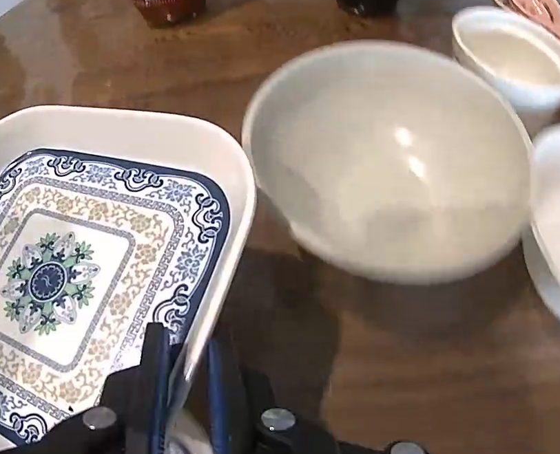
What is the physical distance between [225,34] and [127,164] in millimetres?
228

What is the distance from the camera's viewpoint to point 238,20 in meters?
0.352

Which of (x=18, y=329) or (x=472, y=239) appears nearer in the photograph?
(x=18, y=329)

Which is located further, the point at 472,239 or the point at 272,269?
the point at 272,269

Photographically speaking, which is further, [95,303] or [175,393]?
[95,303]

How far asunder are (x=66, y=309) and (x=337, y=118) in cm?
17.2

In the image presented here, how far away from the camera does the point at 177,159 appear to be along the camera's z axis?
16.1cm

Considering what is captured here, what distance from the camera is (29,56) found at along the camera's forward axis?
37.8cm

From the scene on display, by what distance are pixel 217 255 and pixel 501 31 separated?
244mm

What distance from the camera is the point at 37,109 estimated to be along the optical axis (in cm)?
16.7

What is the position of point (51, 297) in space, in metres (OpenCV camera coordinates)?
(-0.084, 0.027, 0.139)

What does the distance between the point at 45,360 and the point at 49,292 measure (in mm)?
27

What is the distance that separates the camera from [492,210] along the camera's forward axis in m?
0.186

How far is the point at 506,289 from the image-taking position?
7.93 inches

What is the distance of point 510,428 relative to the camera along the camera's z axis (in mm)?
164

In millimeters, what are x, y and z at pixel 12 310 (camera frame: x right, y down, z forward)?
(-102, 33, 137)

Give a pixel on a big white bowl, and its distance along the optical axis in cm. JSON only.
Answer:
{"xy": [386, 165], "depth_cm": 23.8}

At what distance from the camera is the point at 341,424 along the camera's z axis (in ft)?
0.575
